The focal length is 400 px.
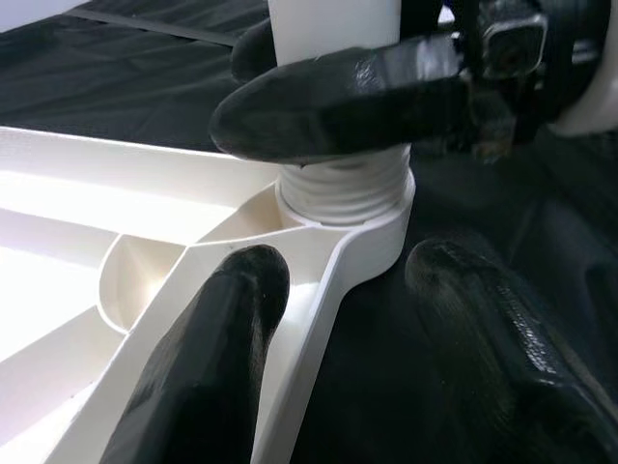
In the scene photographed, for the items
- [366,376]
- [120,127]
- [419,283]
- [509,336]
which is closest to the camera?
[509,336]

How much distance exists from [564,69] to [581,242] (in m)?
0.127

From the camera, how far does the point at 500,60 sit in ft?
0.300

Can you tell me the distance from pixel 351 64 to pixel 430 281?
0.184 ft

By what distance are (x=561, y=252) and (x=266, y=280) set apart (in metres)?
0.173

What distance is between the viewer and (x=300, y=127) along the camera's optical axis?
0.335 feet

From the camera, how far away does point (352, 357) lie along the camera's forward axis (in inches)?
6.42

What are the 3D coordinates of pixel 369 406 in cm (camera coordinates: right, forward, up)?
(2.2, 14.9, -6.6)

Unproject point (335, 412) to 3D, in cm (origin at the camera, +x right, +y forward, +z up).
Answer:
(0.9, 14.9, -6.8)

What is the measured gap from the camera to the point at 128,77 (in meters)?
0.385

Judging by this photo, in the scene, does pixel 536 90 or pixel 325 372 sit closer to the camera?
pixel 536 90

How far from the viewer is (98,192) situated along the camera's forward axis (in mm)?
226

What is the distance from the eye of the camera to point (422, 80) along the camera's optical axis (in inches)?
3.70

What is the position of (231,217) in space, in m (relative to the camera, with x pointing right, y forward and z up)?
(-0.036, 0.175, 0.007)

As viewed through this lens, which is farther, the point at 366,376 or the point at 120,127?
the point at 120,127

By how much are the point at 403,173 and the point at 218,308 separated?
0.367ft

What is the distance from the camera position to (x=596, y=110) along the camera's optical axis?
0.104 m

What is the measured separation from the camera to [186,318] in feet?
0.217

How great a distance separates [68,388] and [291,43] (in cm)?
15.4

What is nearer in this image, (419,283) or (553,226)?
(419,283)

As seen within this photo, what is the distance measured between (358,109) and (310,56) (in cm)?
2.5

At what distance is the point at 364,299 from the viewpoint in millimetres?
183

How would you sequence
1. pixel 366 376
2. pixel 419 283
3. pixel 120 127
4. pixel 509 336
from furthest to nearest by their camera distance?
pixel 120 127 > pixel 366 376 > pixel 419 283 > pixel 509 336
